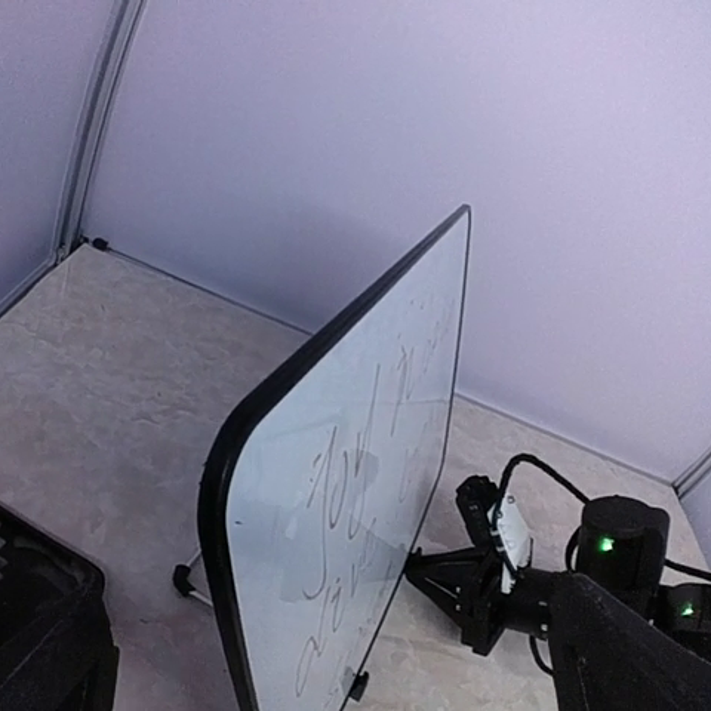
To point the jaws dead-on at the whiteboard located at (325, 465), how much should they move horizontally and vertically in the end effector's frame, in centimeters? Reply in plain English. Move the gripper 0.1 cm to the left and 2.8 cm down.
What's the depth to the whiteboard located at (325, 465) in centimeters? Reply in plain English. Roughly 18.3 cm.
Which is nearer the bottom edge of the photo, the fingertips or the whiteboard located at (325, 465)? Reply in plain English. The fingertips are closer to the bottom edge than the whiteboard located at (325, 465).
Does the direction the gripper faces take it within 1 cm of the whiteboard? Nope
